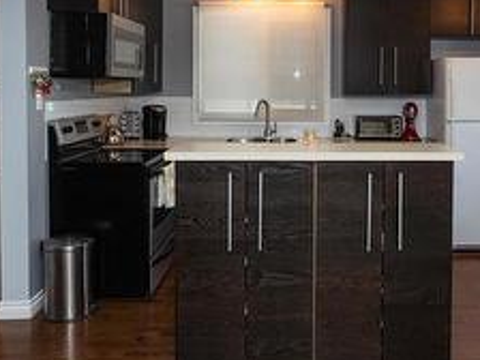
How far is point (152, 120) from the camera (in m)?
5.797
